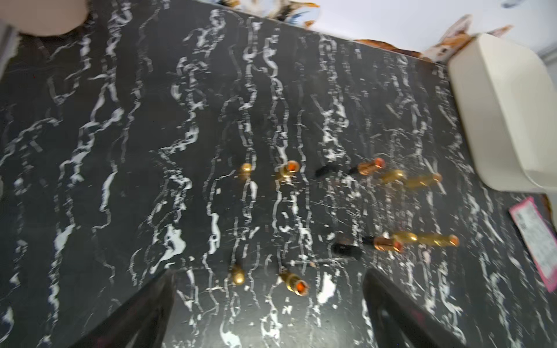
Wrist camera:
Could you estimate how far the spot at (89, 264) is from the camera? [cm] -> approx. 23.8cm
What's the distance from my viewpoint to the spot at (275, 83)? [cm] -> approx. 37.6cm
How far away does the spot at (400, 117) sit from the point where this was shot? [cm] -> approx. 44.0cm
